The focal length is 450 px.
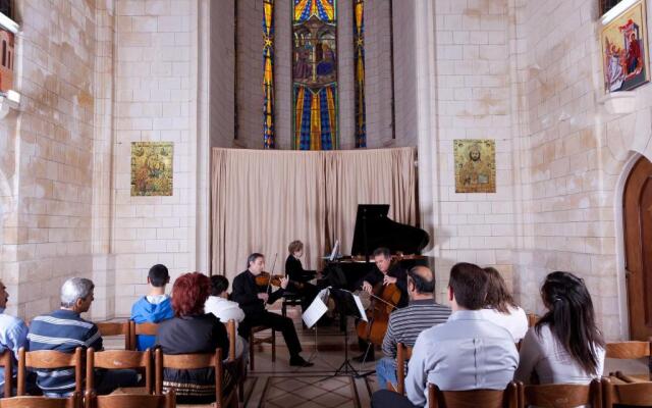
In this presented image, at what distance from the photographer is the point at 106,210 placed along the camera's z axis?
23.5 ft

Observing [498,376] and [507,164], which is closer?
[498,376]

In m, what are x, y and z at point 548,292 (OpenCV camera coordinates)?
(1.09, 0.43, 2.21)

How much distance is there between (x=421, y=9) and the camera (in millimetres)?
7668

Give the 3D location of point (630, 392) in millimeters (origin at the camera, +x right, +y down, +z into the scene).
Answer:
(1278, 790, 1893)

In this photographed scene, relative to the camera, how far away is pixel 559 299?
6.98ft

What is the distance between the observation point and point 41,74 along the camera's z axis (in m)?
5.79

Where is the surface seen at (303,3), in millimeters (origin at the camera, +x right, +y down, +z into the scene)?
(-602, -5262, 11836)

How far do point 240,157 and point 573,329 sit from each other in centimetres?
649

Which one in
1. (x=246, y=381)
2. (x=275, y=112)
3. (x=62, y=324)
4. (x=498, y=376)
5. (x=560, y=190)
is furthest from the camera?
(x=275, y=112)

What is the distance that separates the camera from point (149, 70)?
749 cm

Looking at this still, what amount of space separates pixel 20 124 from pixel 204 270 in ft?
10.9

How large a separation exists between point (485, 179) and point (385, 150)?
5.74 ft

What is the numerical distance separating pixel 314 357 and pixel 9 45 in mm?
5053

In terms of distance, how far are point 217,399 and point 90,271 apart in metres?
5.29

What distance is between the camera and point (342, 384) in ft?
13.6

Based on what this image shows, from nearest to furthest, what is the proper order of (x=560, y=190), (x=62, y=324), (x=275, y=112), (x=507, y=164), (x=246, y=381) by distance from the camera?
1. (x=62, y=324)
2. (x=246, y=381)
3. (x=560, y=190)
4. (x=507, y=164)
5. (x=275, y=112)

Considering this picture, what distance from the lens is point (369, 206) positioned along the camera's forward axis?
20.6 ft

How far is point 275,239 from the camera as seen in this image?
7.82m

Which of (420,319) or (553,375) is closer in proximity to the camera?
(553,375)

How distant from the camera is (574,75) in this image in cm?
585

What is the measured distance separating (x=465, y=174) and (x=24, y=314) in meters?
6.48

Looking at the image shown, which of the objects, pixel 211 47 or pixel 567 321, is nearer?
pixel 567 321
